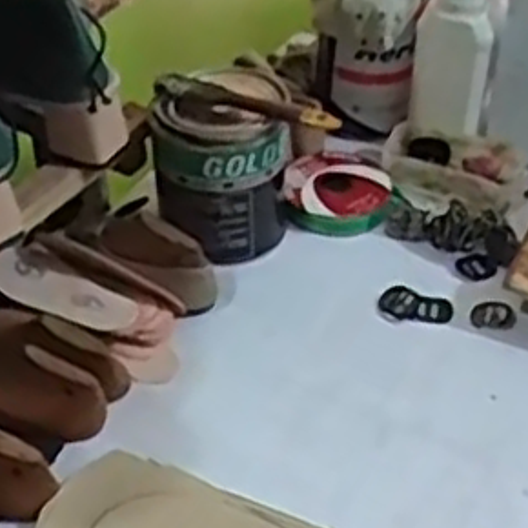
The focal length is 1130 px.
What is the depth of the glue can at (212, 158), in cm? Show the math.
Opposite edges: (221, 104), (221, 265)
Actual size ≈ 13.4 cm
Size in the image = 265 − 104 = 161 px
Depth = focal length × actual size / size in the image = 1130 × 13.4 / 161 = 94.0 cm
